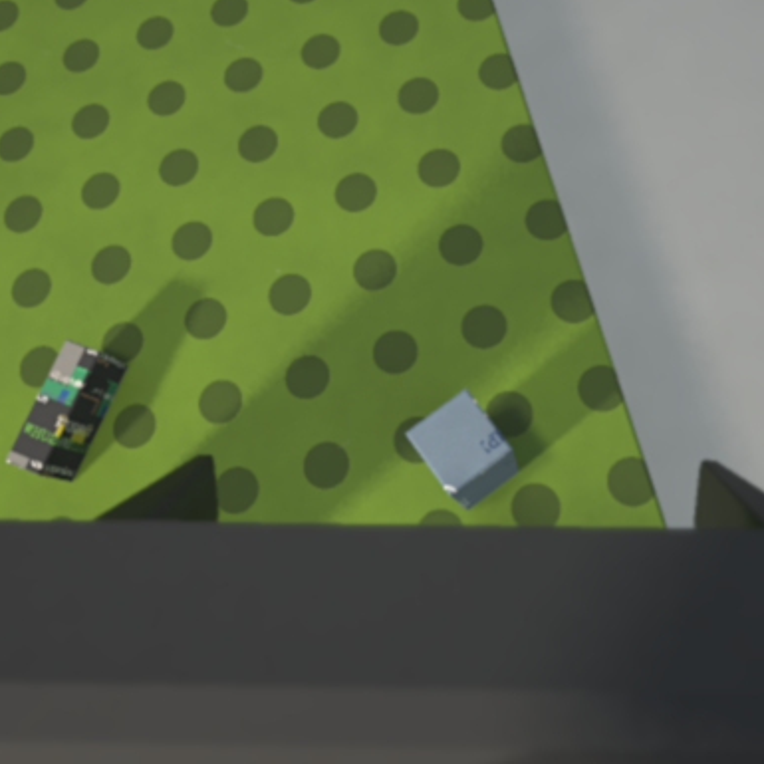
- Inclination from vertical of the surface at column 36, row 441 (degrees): 90
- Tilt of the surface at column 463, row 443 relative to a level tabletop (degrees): 0
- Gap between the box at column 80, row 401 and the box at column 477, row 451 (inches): 6.1
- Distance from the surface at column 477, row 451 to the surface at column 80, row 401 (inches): 7.5
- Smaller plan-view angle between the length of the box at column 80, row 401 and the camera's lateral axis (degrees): 67
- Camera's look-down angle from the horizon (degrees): 72
